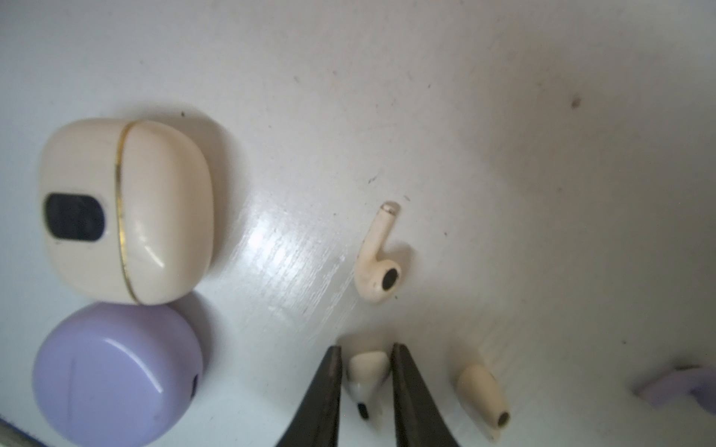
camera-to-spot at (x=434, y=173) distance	88 mm
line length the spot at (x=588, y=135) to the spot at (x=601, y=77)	18 mm
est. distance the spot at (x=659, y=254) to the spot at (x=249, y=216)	149 mm
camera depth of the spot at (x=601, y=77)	84 mm
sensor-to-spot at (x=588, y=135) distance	87 mm
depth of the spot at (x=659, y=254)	91 mm
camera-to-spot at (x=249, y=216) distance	89 mm
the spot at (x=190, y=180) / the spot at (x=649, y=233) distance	156 mm
